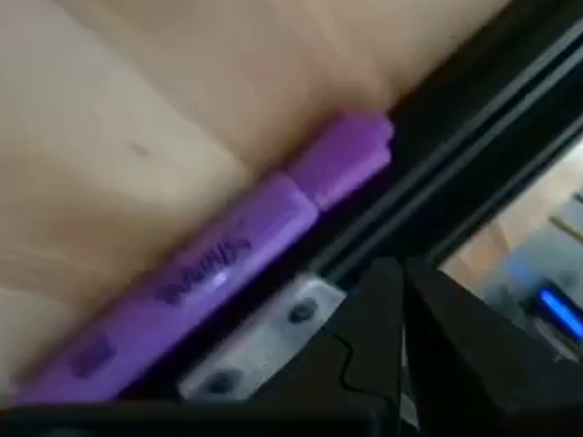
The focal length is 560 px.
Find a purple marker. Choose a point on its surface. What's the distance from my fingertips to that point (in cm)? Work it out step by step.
Where the fingertips would meet: at (412, 285), depth ≈ 10.9 cm
Purple marker: at (164, 308), depth ≈ 13.8 cm
Forward = object depth - fingertip depth = 13.8 - 10.9 = 2.9 cm
Right of the fingertips ≈ -5.9 cm
Down from the fingertips ≈ 1.1 cm
Total distance = √(forward² + right² + down²) = √(2.9² + (-5.9)² + 1.1²) = 6.7 cm
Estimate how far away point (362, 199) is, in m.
0.152
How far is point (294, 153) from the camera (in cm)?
14.3
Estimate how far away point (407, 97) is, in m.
0.154
